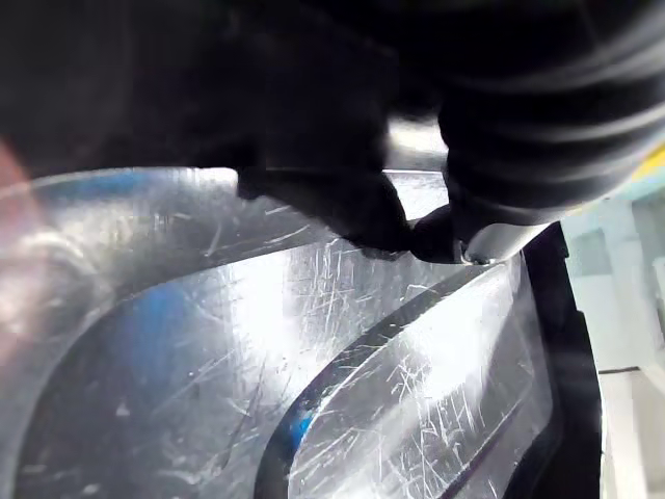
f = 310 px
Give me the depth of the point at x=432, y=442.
12.0 cm
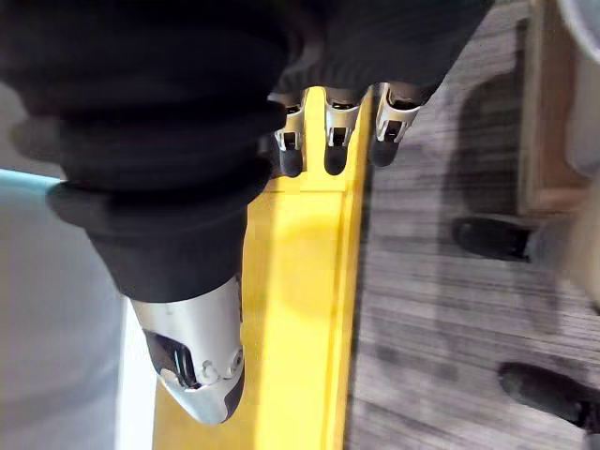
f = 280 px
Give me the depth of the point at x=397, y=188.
61.9 cm
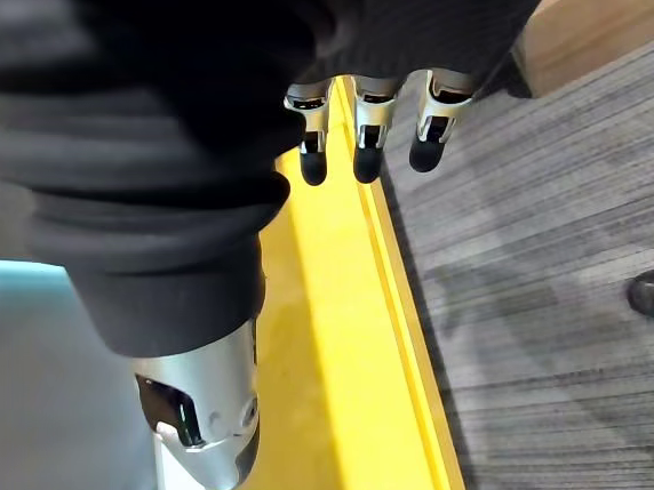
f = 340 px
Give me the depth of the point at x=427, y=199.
67.9 cm
